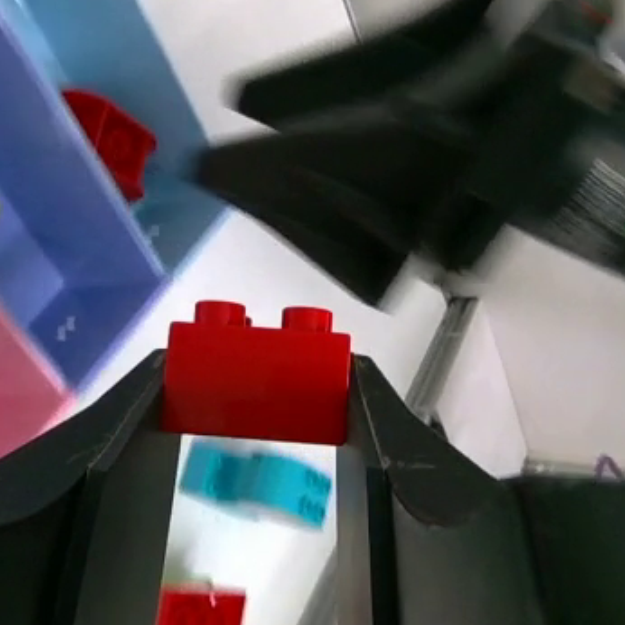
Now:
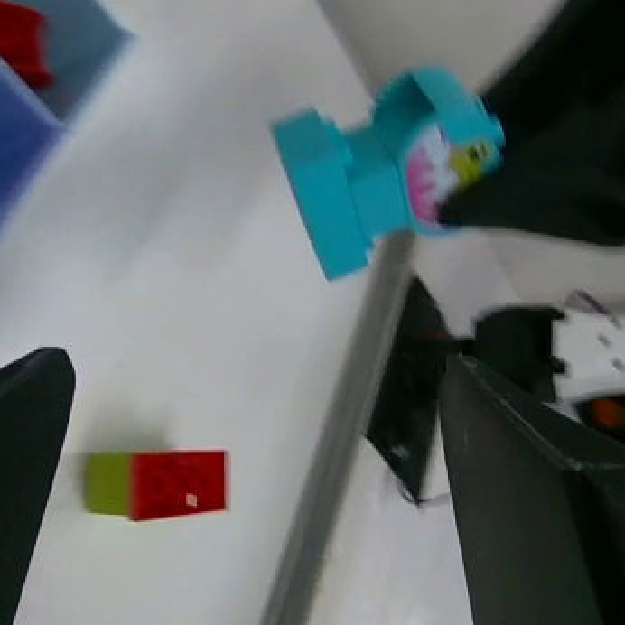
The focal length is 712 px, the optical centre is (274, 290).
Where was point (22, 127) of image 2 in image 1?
[130, 266]
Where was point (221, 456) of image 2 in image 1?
[241, 599]
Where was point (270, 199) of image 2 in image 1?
hidden
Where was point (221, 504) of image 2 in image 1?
out of view
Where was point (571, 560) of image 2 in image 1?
on the gripper
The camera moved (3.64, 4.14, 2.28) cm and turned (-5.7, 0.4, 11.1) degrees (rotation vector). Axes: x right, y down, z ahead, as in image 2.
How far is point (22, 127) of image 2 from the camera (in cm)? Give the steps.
In image 1: (130, 266)
Lens distortion: small
Corrected for the turn = (130, 266) rotated by (5.7, -0.4, -11.1) degrees = (115, 224)
Disparity in y = 224 - 127 = 97 px
Pixels from centre = 224 - 290 = -66 px
Depth = (focal length * move down - pixels from centre * move ahead) / disparity = (712 * 4.14 - (-66) * 2.28) / 97 = (2947.68 - (-150.48)) / 97 = 3098.16 / 97 = 31.9 cm
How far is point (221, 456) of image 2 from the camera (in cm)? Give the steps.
In image 1: (241, 599)
Lens distortion: small
Corrected for the turn = (241, 599) rotated by (5.7, -0.4, -11.1) degrees = (289, 519)
Disparity in x = 289 - 221 = 68 px
Pixels from centre = 289 - 274 = 15 px
Depth = (focal length * move right - pixels from centre * move ahead) / disparity = (712 * 3.64 - 15 * 2.28) / 68 = (2591.68 - 34.2) / 68 = 2557.48 / 68 = 37.6 cm
